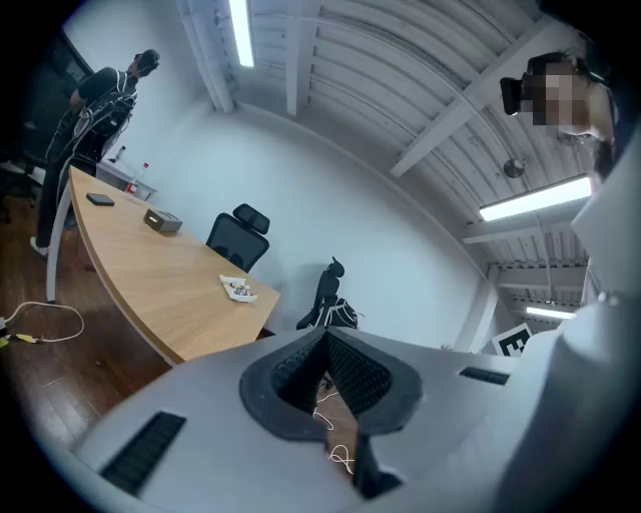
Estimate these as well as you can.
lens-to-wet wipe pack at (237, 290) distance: 0.51m.
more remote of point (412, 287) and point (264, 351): Point (412, 287).
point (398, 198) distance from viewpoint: 2.00m.
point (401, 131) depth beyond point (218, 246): 0.34m.
